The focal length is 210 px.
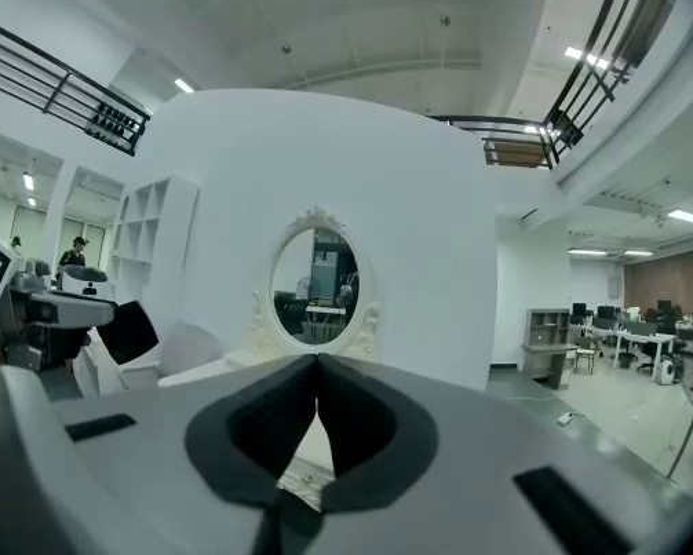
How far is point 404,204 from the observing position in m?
0.931

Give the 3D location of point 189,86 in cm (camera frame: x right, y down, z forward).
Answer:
(-340.9, -426.3, 269.1)

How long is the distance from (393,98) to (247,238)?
15.797ft

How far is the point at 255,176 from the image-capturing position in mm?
1143

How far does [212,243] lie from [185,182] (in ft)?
1.876

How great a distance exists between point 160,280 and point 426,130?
189.2 centimetres

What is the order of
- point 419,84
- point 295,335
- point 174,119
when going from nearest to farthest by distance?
point 295,335, point 174,119, point 419,84

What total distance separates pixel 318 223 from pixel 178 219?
1108 millimetres

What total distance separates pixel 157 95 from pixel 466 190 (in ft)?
18.543

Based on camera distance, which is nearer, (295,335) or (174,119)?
(295,335)

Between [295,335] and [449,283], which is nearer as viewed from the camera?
[449,283]

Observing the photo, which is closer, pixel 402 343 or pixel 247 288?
pixel 402 343

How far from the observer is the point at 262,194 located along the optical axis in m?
1.118

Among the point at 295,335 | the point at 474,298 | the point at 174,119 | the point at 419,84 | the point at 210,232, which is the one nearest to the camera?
the point at 474,298

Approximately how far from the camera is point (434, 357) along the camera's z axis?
0.869 meters

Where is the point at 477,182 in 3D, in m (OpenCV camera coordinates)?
(0.635, -0.432, 0.862)

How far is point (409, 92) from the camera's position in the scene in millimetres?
3560

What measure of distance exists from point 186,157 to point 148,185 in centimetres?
45.5

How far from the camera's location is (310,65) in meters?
3.169

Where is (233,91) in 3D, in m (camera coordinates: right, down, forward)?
(-1.014, -1.736, 1.316)

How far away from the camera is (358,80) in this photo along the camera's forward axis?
354.5 centimetres

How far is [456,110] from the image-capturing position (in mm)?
3594

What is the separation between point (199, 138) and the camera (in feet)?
4.458
